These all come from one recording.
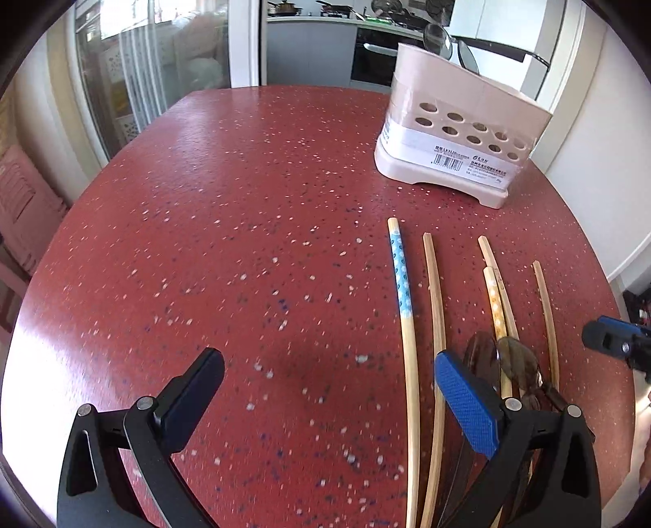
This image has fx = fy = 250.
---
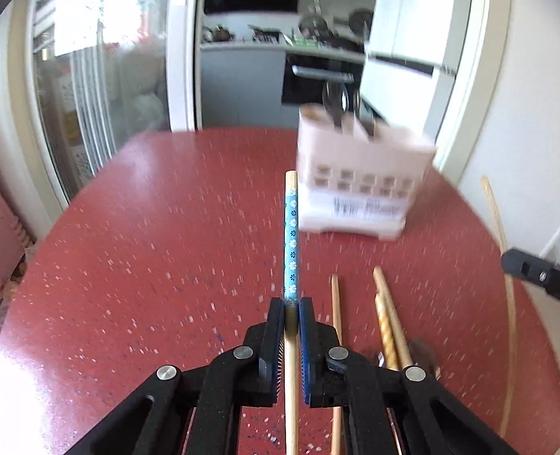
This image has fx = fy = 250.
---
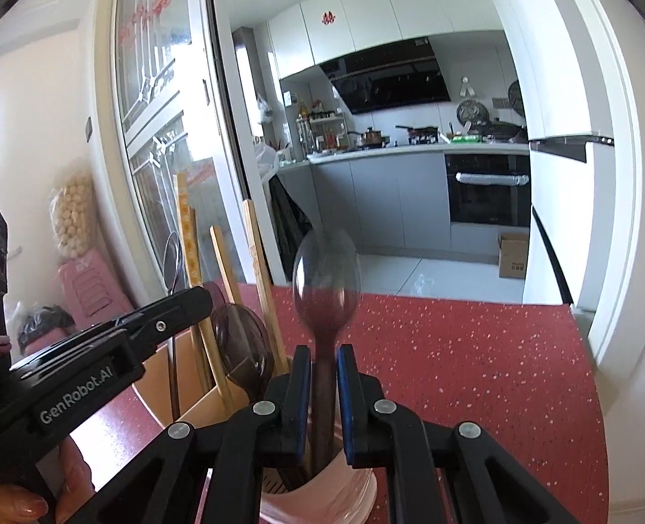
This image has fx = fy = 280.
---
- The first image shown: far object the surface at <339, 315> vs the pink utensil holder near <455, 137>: pink utensil holder near <455, 137>
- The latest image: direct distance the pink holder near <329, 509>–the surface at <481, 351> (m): 0.268
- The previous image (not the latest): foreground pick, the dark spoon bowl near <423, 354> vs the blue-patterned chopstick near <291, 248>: blue-patterned chopstick
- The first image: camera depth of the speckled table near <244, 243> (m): 0.170
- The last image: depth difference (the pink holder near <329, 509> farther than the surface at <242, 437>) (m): 0.032
